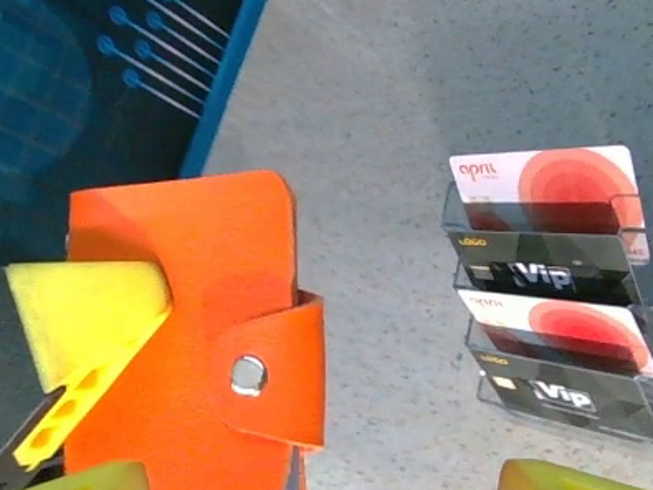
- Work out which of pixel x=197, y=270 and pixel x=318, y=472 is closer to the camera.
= pixel x=197, y=270
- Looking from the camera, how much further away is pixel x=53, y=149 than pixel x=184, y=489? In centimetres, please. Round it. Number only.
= 52
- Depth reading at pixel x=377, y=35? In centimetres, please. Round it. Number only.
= 58
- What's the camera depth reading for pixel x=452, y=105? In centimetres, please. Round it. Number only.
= 48
